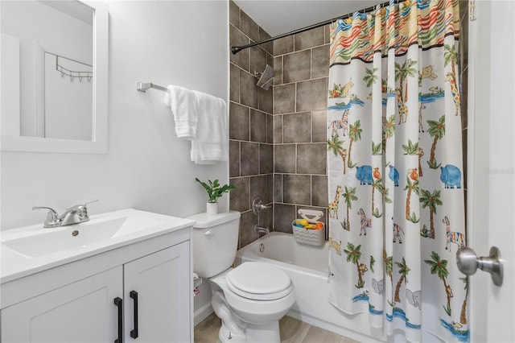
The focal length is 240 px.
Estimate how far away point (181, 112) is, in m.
1.468
